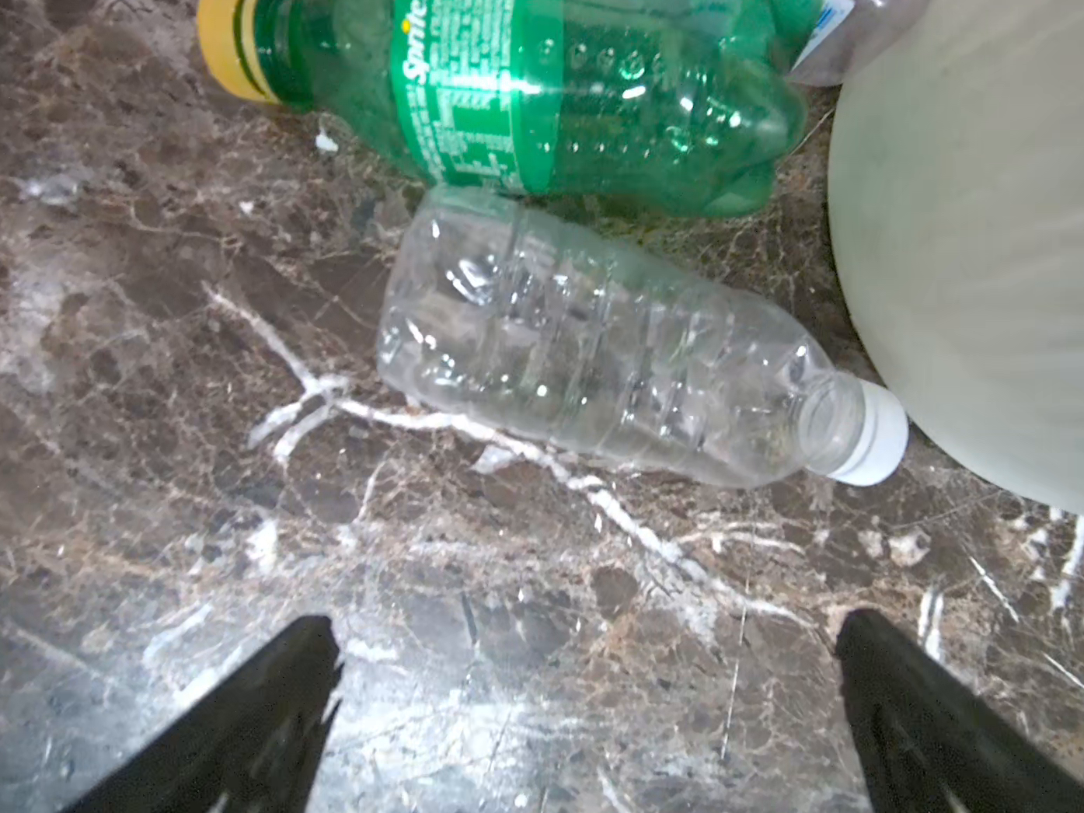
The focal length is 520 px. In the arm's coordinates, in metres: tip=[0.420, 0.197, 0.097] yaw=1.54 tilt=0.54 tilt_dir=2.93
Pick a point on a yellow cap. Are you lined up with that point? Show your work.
Yellow cap: at (227, 2)
Going straight down, the gripper lands at: (555, 517)
Gap right in the image ≈ -0.089 m
Gap up in the image ≈ 0.138 m
Image right, in the arm's axes = (cos(yaw), sin(yaw)) = (cos(1.54), sin(1.54)) = (0.031, 1.000)
Image up, in the arm's axes = (-sin(yaw), cos(yaw)) = (-1.000, 0.031)
Move = gap right · image right + gap up · image up = -0.089 · (0.031, 1.000) + 0.138 · (-1.000, 0.031) = (-0.141, -0.085) m
New position = tip + move = (0.420, 0.197) + (-0.141, -0.085) = (0.279, 0.112) m
Distance to move = √((-0.141)² + (-0.085)²) = 0.165 m
Lined up (within 0.02 m)? 0.165 ≥ 0.02, so no
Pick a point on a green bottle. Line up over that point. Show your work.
Green bottle: at (533, 64)
Going straight down, the gripper lands at: (555, 517)
Gap right in the image ≈ -0.008 m
Gap up in the image ≈ 0.111 m
Image right, in the arm's axes = (cos(yaw), sin(yaw)) = (cos(1.54), sin(1.54)) = (0.031, 1.000)
Image up, in the arm's axes = (-sin(yaw), cos(yaw)) = (-1.000, 0.031)
Move = gap right · image right + gap up · image up = -0.008 · (0.031, 1.000) + 0.111 · (-1.000, 0.031) = (-0.111, -0.005) m
New position = tip + move = (0.420, 0.197) + (-0.111, -0.005) = (0.309, 0.192) m
Distance to move = √((-0.111)² + (-0.005)²) = 0.111 m
Lined up before moving (within 0.02 m)? 0.111 ≥ 0.02, so no
